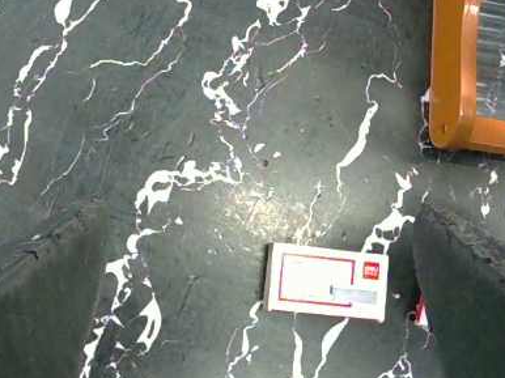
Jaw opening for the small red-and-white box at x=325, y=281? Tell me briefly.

About 0.036 m across.

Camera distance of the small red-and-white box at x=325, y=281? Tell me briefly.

0.319 m from the camera.

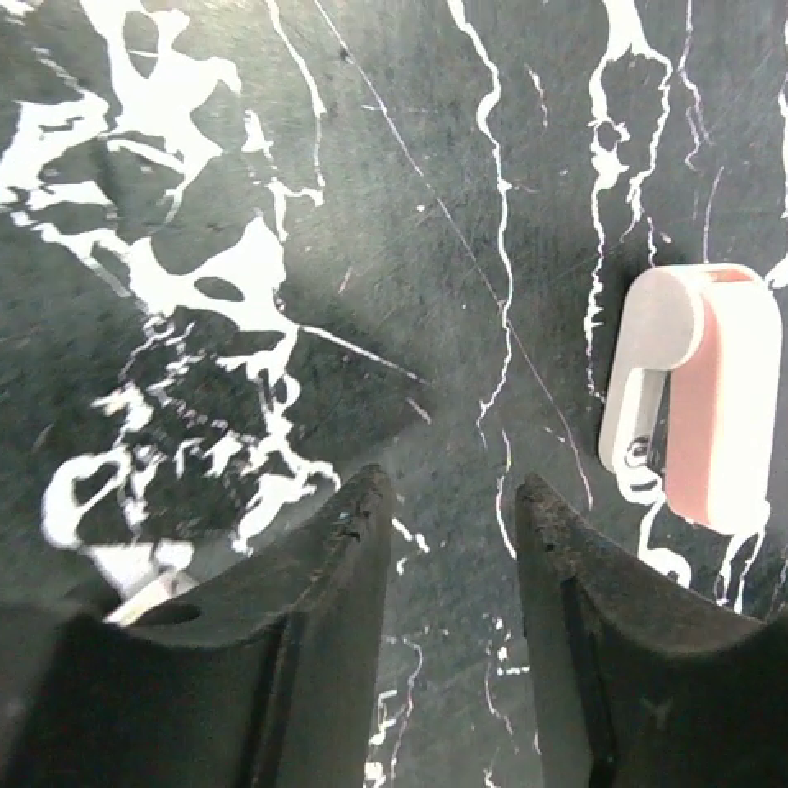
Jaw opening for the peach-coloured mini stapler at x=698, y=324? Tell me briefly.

About 0.041 m across.

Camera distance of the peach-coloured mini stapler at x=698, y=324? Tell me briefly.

0.166 m from the camera.

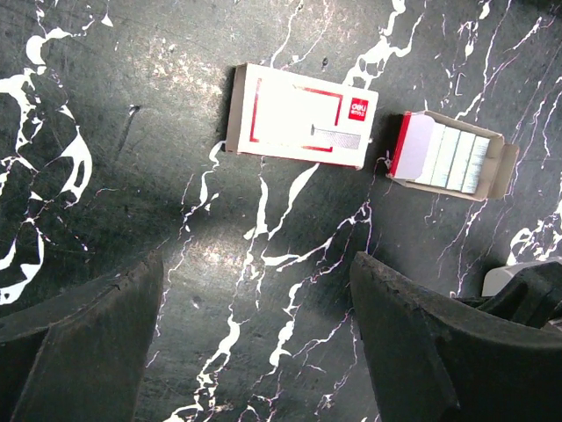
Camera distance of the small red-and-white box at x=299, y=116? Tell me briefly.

0.170 m from the camera.

